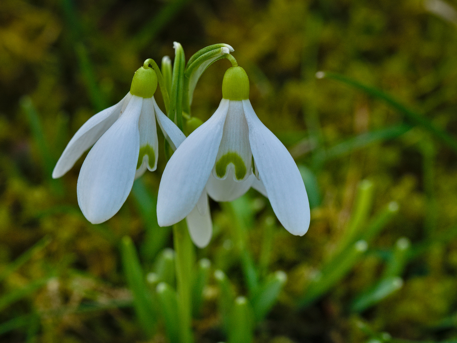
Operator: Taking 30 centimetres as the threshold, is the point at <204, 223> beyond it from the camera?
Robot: No.
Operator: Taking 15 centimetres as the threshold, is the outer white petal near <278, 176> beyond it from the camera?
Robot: No.
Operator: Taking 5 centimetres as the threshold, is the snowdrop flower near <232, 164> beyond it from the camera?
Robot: Yes.
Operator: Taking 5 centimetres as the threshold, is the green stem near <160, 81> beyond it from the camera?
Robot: Yes.
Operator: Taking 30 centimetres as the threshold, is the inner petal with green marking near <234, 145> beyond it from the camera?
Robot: No.
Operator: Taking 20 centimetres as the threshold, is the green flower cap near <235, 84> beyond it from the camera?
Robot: No.
